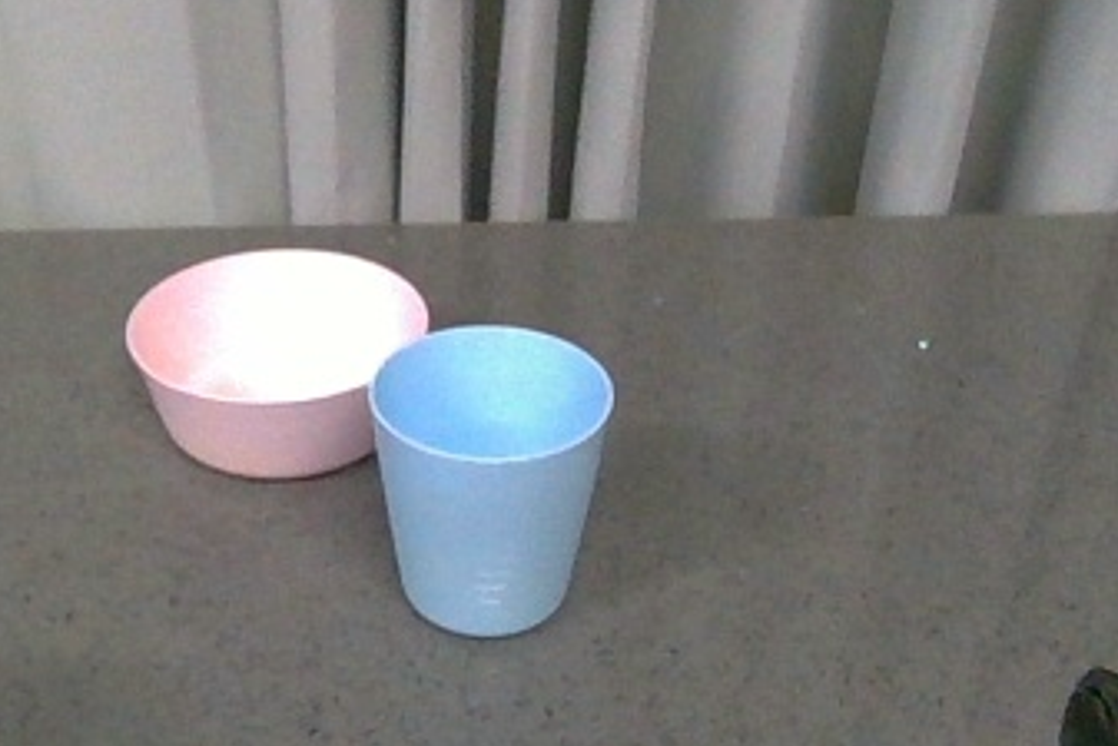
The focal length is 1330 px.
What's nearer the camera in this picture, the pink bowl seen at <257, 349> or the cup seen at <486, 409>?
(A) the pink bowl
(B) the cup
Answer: B
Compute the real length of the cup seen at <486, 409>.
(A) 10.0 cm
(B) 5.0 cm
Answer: A
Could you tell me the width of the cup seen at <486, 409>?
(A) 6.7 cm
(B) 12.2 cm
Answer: A
